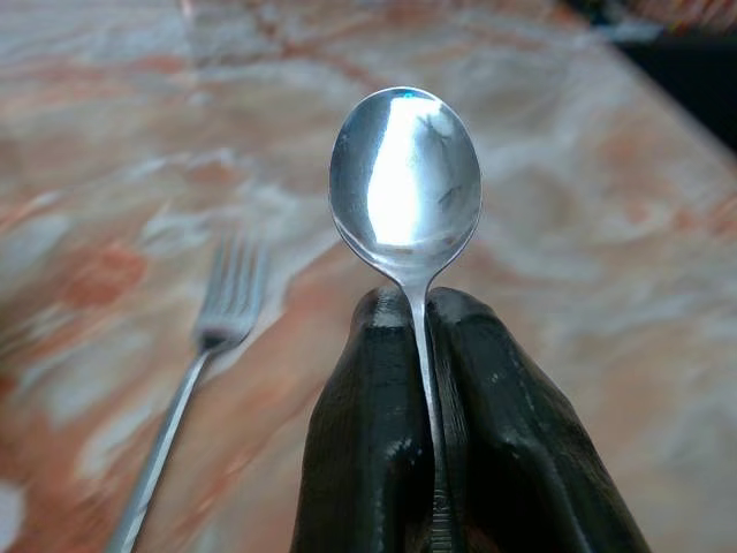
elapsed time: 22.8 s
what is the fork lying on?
the fork is lying on a marble-patterned surface.

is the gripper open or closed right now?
closed, or nearly so

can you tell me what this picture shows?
a shiny metal spoon is upright in the frame between two black gripper fingers, with a blurry fork to its left on a marbled orange and grey surface.

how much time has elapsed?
22.8 s

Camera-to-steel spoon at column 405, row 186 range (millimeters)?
119

